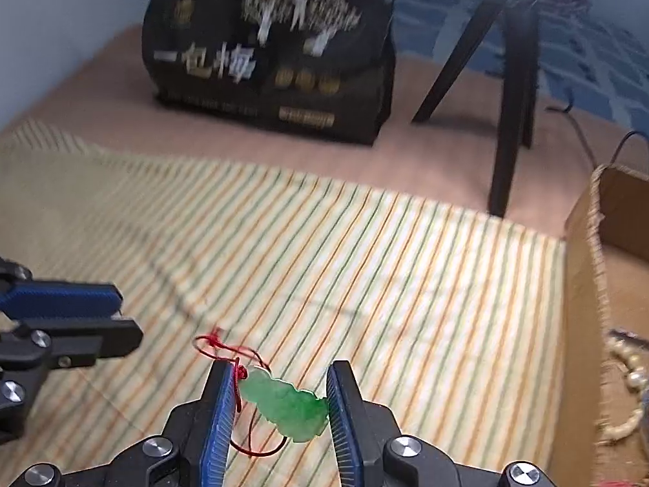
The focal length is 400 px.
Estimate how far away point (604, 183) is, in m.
0.193
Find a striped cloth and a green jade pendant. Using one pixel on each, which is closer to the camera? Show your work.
Striped cloth: at (442, 301), depth ~ 21.3 cm
Green jade pendant: at (298, 412), depth ~ 11.3 cm
Comparison: 11.3 < 21.3
Answer: green jade pendant
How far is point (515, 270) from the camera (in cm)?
22.1
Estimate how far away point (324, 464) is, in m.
0.166
